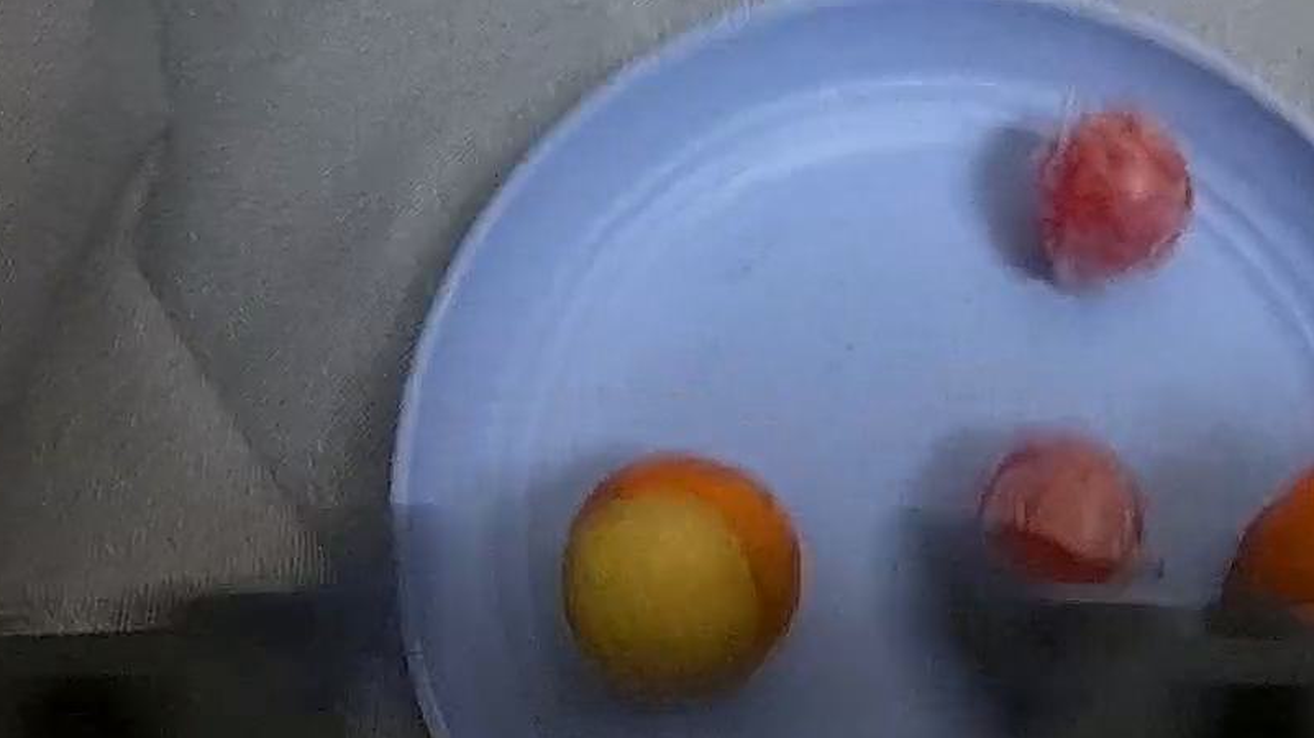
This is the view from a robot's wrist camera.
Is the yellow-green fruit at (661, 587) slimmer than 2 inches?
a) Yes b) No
a) Yes
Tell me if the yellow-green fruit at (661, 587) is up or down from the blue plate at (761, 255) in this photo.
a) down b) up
a) down
